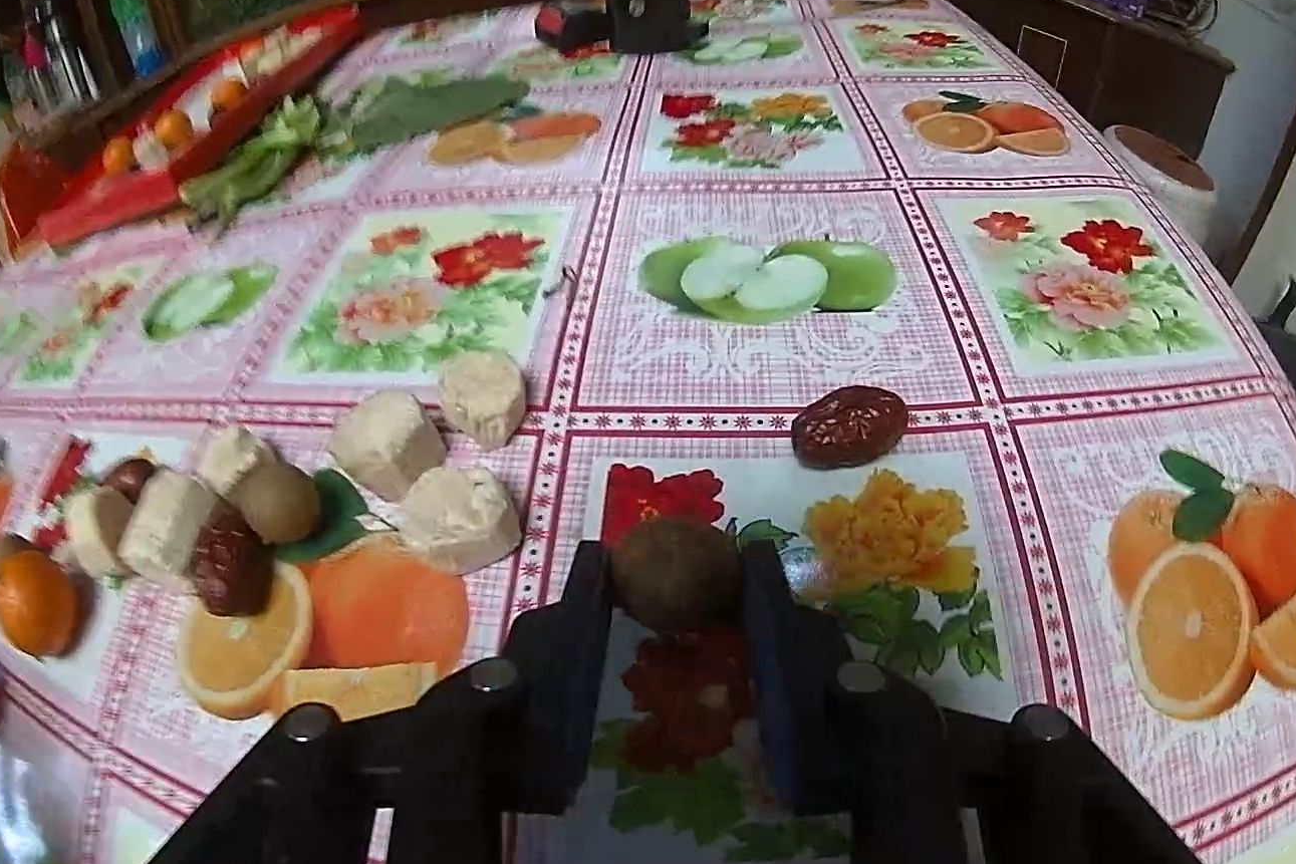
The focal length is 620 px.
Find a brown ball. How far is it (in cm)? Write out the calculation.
Position in the image: (676, 570)
Opposite edges: (670, 517), (682, 629)
Apparent span = sqrt((682 - 670)**2 + (629 - 517)**2) = 113 px
Real span ~ 2.1 cm
Distance = focal length * real span / apparent span = 620 * 2.1 / 113 = 11.5 cm
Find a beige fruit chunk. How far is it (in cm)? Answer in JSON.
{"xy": [385, 444], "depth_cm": 13.2}
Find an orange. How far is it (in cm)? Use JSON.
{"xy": [1172, 661], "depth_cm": 9.4}
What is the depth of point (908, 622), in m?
0.115
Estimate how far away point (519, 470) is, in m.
0.146
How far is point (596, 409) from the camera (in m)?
0.157
